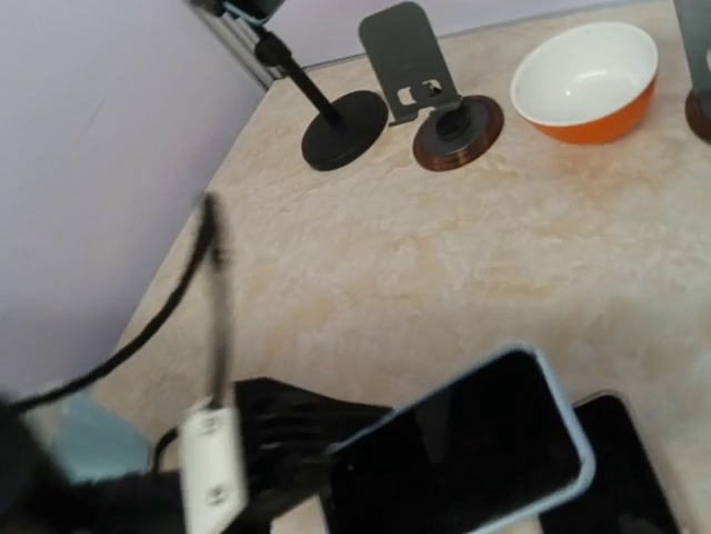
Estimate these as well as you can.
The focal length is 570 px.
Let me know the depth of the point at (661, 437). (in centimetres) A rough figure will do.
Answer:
About 29 cm.
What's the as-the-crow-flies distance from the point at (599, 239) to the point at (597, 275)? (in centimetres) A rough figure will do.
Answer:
About 3 cm.
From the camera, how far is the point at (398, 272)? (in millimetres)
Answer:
About 477 mm.
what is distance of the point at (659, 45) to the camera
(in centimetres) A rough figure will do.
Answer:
About 44 cm.
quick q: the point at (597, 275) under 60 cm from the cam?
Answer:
Yes.
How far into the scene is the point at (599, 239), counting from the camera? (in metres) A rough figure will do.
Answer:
About 0.38 m.
